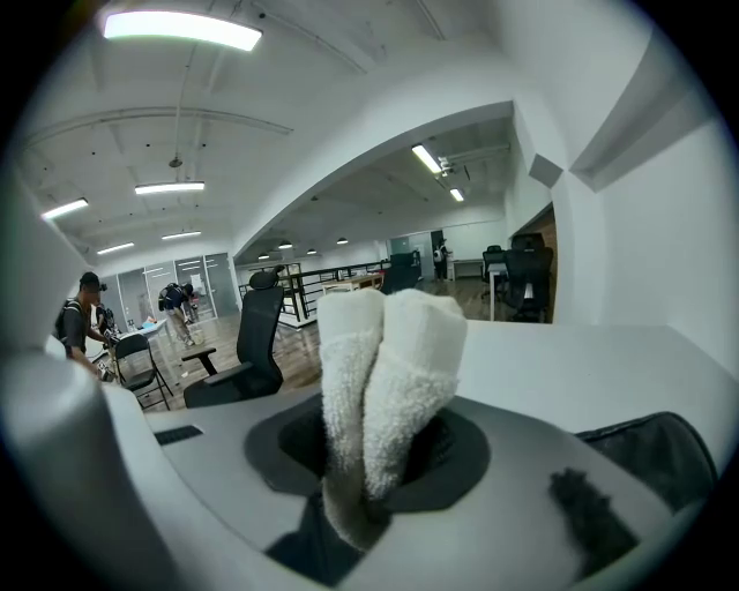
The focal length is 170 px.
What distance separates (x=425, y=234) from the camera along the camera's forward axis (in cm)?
509.0

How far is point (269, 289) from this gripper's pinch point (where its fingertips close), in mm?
1153

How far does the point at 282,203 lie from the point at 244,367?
285.0 centimetres

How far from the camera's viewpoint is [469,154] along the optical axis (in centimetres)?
226.9

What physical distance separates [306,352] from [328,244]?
14.777 ft

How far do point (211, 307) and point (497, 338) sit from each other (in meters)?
7.407

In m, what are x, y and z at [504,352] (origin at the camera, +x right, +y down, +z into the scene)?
(0.320, 0.135, 0.351)

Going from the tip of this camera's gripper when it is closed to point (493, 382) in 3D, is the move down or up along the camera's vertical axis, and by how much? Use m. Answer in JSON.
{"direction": "down", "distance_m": 0.110}

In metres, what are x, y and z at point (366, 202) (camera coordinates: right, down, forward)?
(-0.150, -3.074, 5.292)

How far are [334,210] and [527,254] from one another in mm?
5464

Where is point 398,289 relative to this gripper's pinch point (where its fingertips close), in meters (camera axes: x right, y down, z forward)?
(0.277, -0.125, 1.576)

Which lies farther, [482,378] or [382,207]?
[382,207]

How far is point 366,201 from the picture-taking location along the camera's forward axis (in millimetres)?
5263

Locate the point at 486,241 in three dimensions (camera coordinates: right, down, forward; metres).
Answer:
(3.795, -1.803, 4.993)

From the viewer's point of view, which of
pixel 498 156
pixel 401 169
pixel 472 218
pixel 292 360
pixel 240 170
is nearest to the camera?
pixel 292 360

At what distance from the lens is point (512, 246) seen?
57.46 inches

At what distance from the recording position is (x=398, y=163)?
3.483 meters

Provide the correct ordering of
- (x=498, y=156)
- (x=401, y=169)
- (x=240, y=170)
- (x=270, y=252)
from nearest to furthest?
(x=498, y=156)
(x=240, y=170)
(x=401, y=169)
(x=270, y=252)

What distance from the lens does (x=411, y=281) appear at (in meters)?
1.613

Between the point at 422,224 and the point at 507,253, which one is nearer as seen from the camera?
the point at 507,253

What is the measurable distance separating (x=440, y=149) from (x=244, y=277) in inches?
286.41

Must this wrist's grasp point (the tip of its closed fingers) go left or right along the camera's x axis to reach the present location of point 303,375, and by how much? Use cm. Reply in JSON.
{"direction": "left", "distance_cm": 72.5}

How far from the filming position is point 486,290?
3688 mm

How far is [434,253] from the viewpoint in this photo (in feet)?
16.969

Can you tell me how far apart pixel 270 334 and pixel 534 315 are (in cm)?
256.6

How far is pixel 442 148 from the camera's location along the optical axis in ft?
8.981

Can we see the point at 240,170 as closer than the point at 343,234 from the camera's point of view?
Yes
